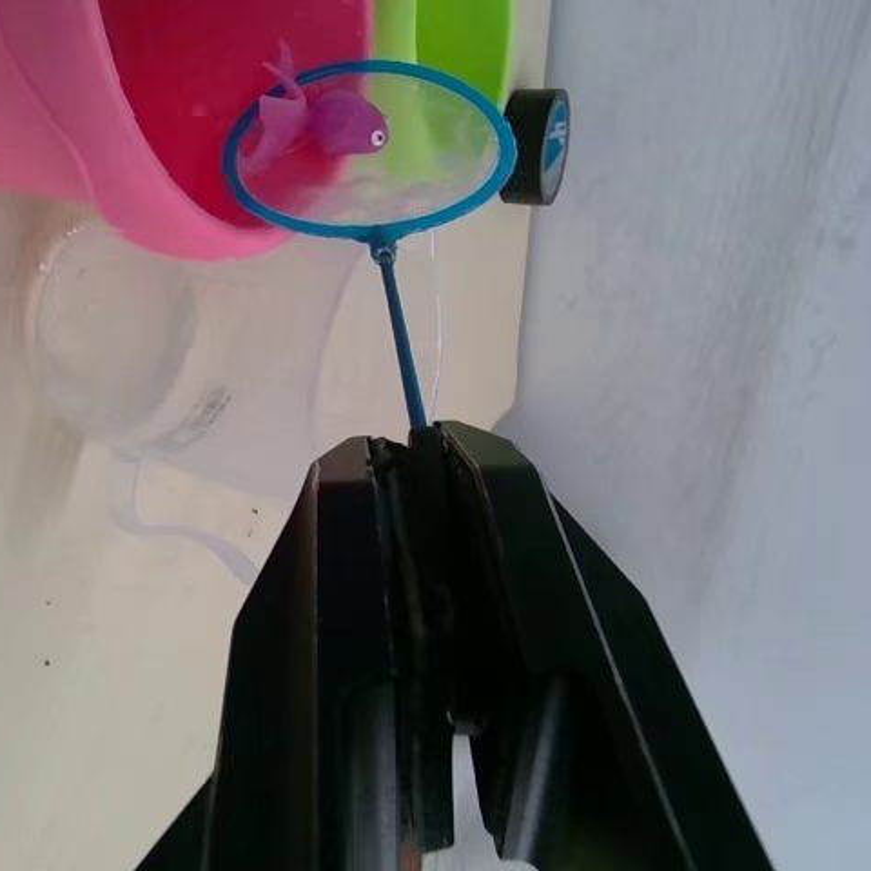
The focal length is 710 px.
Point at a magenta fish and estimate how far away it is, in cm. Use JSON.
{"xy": [342, 122], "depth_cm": 18.2}
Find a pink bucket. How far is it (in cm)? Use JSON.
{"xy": [104, 104], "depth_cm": 11.2}
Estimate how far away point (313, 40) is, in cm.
18.3
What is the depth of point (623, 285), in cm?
68.1
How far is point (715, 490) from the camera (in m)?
0.72
